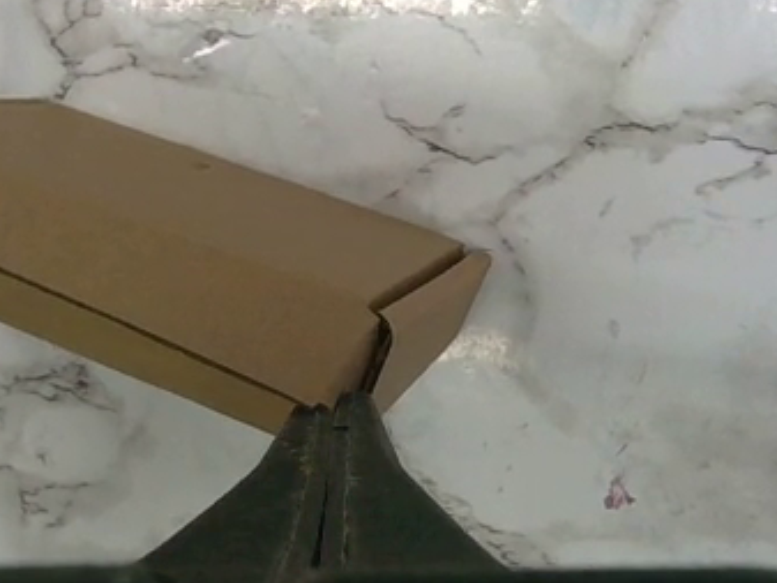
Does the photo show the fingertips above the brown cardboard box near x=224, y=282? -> no
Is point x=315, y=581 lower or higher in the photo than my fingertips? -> lower
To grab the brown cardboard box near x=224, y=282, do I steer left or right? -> left
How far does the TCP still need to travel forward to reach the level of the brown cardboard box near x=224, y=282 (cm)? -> 2.6
